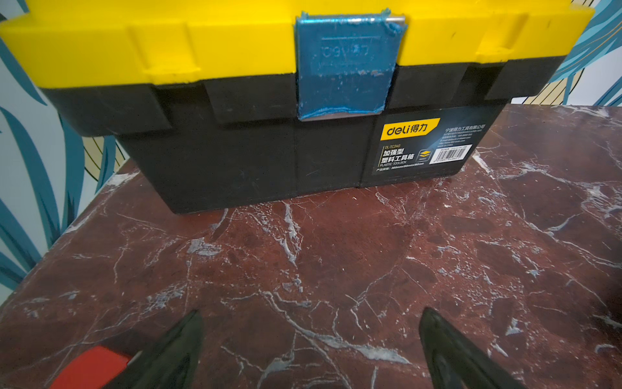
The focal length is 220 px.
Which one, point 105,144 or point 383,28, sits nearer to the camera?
point 383,28

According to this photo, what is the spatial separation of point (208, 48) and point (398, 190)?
0.220 meters

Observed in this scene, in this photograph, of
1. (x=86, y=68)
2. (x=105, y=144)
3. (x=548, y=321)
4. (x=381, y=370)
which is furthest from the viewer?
(x=105, y=144)

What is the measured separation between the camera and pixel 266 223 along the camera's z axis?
22.2 centimetres

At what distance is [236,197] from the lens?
0.219 m

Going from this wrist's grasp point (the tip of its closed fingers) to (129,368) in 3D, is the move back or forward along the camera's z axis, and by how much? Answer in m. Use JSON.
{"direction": "back", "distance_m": 0.031}

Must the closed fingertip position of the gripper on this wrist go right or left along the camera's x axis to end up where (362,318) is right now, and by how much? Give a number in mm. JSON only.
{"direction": "right", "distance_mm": 41}

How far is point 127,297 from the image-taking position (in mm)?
176

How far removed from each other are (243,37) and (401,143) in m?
0.157

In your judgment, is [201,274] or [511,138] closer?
[201,274]

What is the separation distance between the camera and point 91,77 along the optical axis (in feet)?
0.377

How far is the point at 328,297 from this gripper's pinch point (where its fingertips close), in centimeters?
8.9

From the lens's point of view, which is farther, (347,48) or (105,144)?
(105,144)

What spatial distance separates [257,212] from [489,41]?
22.6 cm

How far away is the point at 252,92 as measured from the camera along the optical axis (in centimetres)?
13.7

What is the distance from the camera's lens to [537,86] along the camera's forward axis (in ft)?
0.579

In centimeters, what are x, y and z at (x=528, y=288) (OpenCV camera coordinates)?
(18.5, 7.5, 18.5)

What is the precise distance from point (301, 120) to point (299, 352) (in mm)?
155

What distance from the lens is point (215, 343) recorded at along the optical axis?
0.514ft

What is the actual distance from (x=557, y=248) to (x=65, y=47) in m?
0.390

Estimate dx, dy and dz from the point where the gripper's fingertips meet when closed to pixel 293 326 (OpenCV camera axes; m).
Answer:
(-0.013, 0.043, 0.069)

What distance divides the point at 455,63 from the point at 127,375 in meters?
0.219

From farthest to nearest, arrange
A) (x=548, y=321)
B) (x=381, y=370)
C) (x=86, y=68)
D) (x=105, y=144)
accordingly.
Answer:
1. (x=105, y=144)
2. (x=548, y=321)
3. (x=381, y=370)
4. (x=86, y=68)

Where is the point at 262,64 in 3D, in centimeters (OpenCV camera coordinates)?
(-2.8, -7.1, 12.7)

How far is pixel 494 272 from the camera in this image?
19.3 cm

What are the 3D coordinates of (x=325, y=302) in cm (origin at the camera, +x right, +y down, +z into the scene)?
(1.2, 8.2, 17.5)

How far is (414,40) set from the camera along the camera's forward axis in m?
0.134
